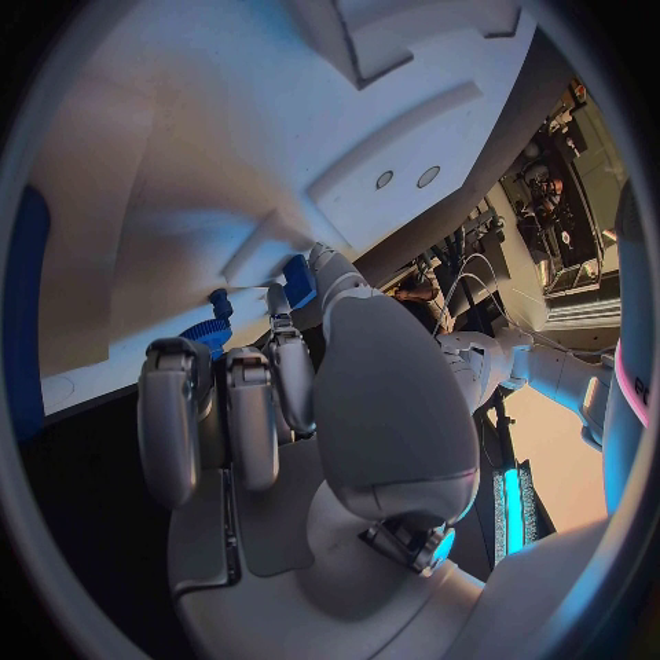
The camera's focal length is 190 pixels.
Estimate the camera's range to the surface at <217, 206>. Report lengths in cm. ~6.4 centimeters
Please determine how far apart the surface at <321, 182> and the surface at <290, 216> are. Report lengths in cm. ~2.2 centimeters
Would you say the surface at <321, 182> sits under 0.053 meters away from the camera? no
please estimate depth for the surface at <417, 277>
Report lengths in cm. ~147.5 centimeters
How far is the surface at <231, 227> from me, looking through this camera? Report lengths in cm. ~7.9 centimeters
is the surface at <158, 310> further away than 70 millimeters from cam yes
